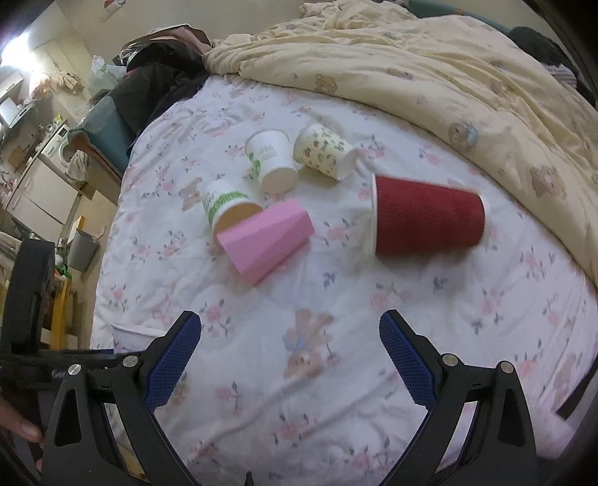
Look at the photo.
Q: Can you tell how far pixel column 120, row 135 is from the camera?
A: approximately 46 cm
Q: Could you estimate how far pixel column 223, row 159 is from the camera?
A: approximately 40 cm
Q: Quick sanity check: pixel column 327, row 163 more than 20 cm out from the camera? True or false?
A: true
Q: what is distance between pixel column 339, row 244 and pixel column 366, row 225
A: approximately 4 cm
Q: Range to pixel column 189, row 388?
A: approximately 22 cm
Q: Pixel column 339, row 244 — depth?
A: approximately 27 cm
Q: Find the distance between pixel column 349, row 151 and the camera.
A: approximately 27 cm
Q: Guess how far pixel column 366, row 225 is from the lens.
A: approximately 27 cm
